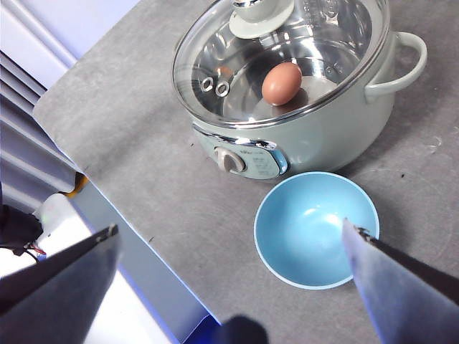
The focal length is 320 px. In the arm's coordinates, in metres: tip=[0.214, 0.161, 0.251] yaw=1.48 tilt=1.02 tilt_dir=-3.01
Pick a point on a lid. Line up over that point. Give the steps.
Lid: at (340, 31)
Spot straight below the gripper: (312, 331)
Offset right in the image ≈ 0.085 m
Offset up in the image ≈ 0.303 m
Image right, in the arm's axes = (cos(yaw), sin(yaw)) = (cos(1.48), sin(1.48)) = (0.091, 0.996)
Image up, in the arm's axes = (-sin(yaw), cos(yaw)) = (-0.996, 0.091)
Move = offset right × image right + offset up × image up = 0.085 × (0.091, 0.996) + 0.303 × (-0.996, 0.091) = (-0.294, 0.112) m
Target = tip + move = (0.214, 0.161) + (-0.294, 0.112) = (-0.080, 0.273) m
Distance to move = √((-0.294)² + 0.112²) = 0.315 m
Lined up before moving (within 0.02 m)? 0.315 ≥ 0.02, so no
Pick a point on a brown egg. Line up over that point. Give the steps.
Brown egg: at (281, 85)
Spot straight below the gripper: (312, 331)
Offset right in the image ≈ 0.007 m (as if seen from straight overhead; perspective puts the point's pixel left of the landing spot)
Offset up in the image ≈ 0.251 m
Image right, in the arm's axes = (cos(yaw), sin(yaw)) = (cos(1.48), sin(1.48)) = (0.091, 0.996)
Image up, in the arm's axes = (-sin(yaw), cos(yaw)) = (-0.996, 0.091)
Move = offset right × image right + offset up × image up = 0.007 × (0.091, 0.996) + 0.251 × (-0.996, 0.091) = (-0.249, 0.030) m
Target = tip + move = (0.214, 0.161) + (-0.249, 0.030) = (-0.035, 0.191) m
Distance to move = √((-0.249)² + 0.030²) = 0.251 m
Lined up before moving (within 0.02 m)? 0.251 ≥ 0.02, so no
